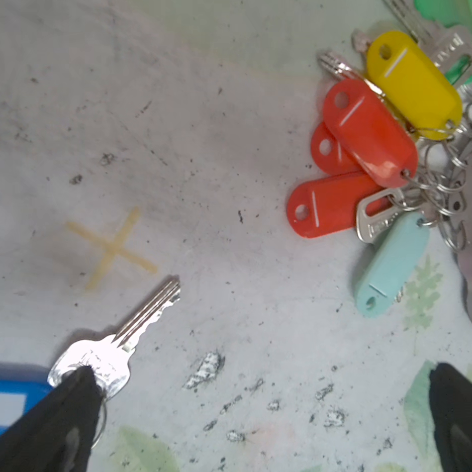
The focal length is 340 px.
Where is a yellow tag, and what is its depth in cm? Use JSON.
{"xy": [416, 88], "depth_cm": 13.8}
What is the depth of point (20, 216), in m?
0.110
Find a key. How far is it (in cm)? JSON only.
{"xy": [105, 354], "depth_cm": 12.4}
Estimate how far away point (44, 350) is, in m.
0.118
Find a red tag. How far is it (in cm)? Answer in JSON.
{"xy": [360, 121], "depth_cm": 13.4}
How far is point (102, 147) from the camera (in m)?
0.114
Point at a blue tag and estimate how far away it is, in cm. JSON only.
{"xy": [383, 278], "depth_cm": 14.9}
